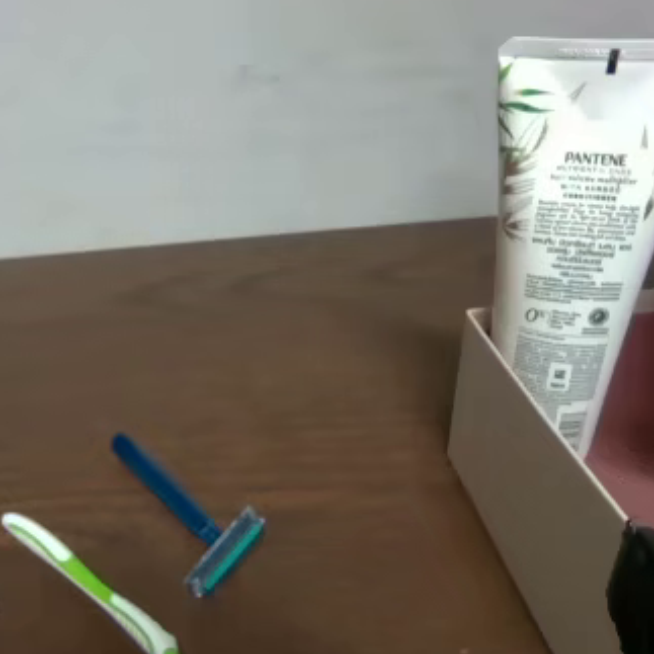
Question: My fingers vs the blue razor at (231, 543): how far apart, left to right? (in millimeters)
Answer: Around 25 millimeters to the left.

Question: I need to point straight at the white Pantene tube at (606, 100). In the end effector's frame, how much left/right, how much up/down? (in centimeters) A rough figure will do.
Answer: Aligning the claw with the white Pantene tube at (606, 100) in the gripper's own frame takes 11 centimeters to the right and 4 centimeters up.

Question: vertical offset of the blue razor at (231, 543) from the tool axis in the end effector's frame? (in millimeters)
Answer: The up/down offset of the blue razor at (231, 543) from the tool axis, in the end effector's frame, is 148 millimeters down.

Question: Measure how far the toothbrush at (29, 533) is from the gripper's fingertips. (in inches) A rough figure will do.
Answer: The fingertips are 10 inches from the toothbrush at (29, 533).

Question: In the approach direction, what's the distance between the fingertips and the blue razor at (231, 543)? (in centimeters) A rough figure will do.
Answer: 16 centimeters more.

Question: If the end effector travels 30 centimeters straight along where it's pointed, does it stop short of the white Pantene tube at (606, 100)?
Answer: No

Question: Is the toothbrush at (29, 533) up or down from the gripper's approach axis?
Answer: For pointing at the toothbrush at (29, 533), the required vertical shift in the tool frame is down.

